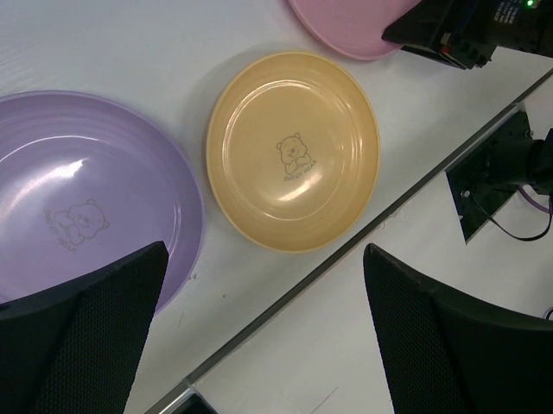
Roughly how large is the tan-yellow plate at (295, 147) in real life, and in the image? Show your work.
True span ≈ 20.2 cm
Edge pixels: (292, 53), (292, 251)
Span in pixels = 251 − 53 = 198 px
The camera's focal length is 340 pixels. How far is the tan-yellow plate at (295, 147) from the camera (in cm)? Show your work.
Depth = focal length × true span / span in pixels = 340 × 20.2 / 198 = 34.7 cm
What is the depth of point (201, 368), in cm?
34.5
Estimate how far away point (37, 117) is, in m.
0.257
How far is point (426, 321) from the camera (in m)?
0.085
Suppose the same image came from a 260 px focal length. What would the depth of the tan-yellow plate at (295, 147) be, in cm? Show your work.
Depth = focal length × true span / span in pixels = 260 × 20.2 / 198 = 26.5 cm
